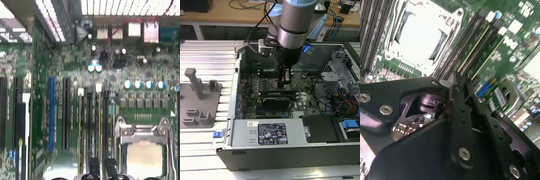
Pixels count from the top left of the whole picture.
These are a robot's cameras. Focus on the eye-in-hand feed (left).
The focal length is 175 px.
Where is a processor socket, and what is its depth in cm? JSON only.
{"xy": [143, 156], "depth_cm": 20.9}
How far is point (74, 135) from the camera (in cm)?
21.7
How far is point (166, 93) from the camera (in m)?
0.220
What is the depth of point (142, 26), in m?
0.197
